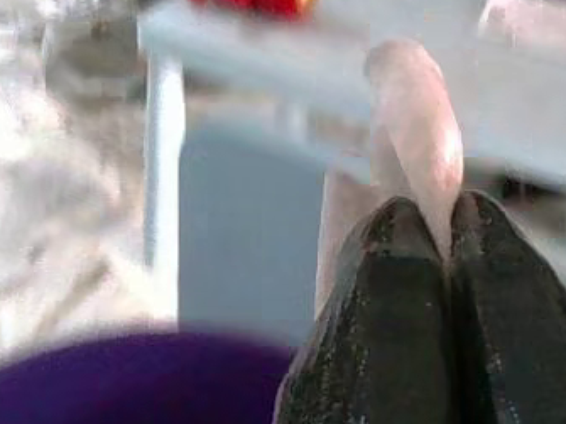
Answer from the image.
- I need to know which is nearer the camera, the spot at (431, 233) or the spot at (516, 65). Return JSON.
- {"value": "spot at (431, 233)"}
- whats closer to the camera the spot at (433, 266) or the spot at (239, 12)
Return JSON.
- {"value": "spot at (433, 266)"}
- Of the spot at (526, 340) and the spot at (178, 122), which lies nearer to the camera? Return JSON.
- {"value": "spot at (526, 340)"}
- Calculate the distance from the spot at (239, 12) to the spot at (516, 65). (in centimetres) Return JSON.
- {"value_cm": 39.0}
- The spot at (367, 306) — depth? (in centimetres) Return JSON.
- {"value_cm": 6.6}
